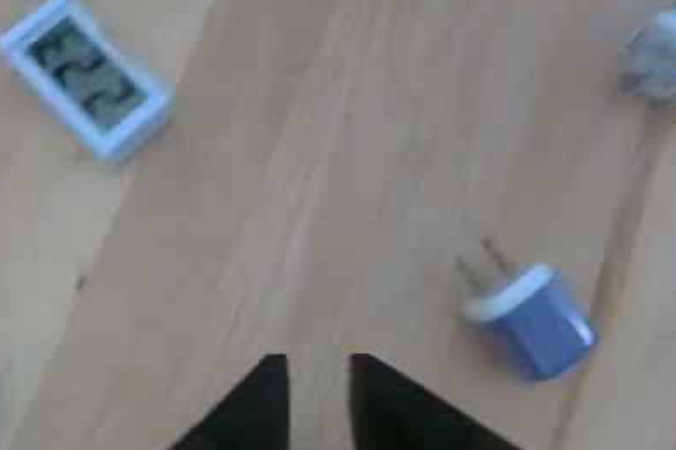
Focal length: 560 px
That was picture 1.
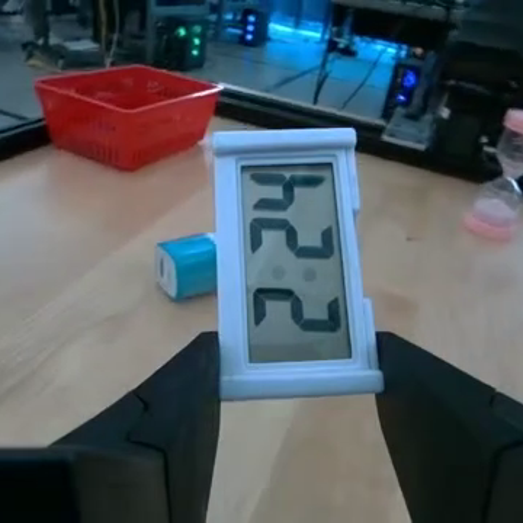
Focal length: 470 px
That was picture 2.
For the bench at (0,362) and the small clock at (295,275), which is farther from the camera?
The bench.
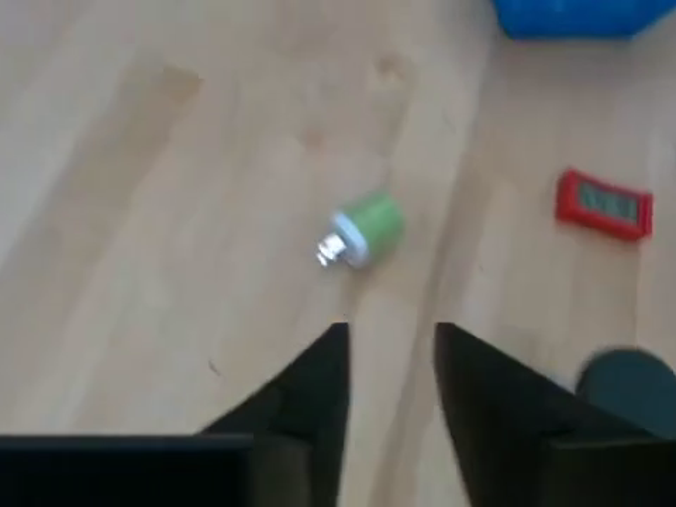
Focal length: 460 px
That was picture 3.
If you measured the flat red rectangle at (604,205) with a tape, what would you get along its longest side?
6.5 cm.
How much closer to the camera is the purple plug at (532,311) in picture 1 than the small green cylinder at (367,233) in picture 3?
6.5 cm.
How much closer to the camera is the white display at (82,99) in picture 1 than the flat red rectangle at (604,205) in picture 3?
9.7 cm.
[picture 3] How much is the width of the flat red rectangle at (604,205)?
3.3 cm.
